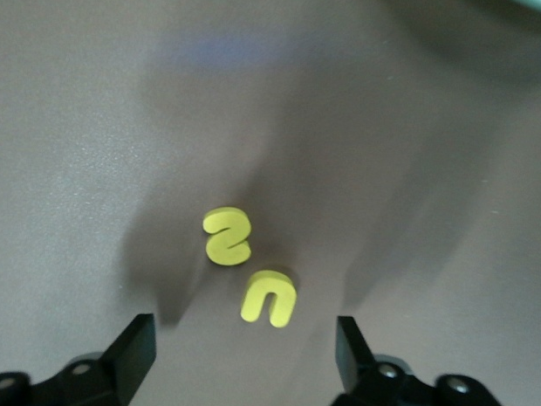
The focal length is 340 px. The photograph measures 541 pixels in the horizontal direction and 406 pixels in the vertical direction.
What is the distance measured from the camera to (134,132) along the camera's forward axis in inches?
5.51

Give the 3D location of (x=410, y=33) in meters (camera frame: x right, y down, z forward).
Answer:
(0.059, -0.071, 0.141)

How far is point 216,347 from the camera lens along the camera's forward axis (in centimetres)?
17.1

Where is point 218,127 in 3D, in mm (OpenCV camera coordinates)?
(-22, -32, 143)

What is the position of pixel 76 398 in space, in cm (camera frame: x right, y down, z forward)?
(-5.5, 5.5, 9.5)

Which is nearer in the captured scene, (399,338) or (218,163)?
(218,163)

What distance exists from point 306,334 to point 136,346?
8.5cm

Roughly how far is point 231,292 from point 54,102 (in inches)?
4.40

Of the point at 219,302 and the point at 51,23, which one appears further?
the point at 219,302

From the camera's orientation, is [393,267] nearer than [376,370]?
No

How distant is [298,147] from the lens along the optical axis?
0.149m

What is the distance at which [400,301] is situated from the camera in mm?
176

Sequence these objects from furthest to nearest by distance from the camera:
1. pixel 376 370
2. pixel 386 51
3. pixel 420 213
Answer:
pixel 420 213 → pixel 386 51 → pixel 376 370

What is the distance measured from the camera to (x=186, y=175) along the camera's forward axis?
5.79 inches

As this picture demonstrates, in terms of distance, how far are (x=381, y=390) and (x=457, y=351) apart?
121mm

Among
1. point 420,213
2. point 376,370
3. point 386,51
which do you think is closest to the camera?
point 376,370

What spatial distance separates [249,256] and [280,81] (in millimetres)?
79

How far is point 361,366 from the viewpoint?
4.49 inches

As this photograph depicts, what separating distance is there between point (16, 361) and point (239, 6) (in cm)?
19.1

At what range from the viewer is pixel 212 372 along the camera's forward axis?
0.572ft

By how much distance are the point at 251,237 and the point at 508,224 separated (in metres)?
0.132

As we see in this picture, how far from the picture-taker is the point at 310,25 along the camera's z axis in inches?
5.38

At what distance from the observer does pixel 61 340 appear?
0.526 feet
